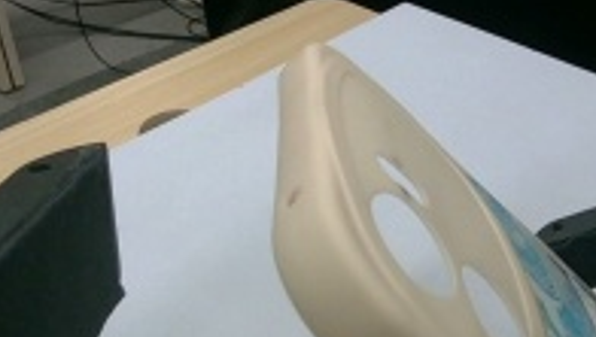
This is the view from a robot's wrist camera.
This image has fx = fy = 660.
- the case at (339, 162)/the spot at (512, 22) farther from lens: the spot at (512, 22)
- the spot at (536, 296)/the spot at (31, 110) farther from lens: the spot at (31, 110)
- the spot at (402, 47)/the spot at (229, 135) farther from lens: the spot at (402, 47)
- the spot at (147, 86)/the spot at (34, 47) farther from lens: the spot at (34, 47)
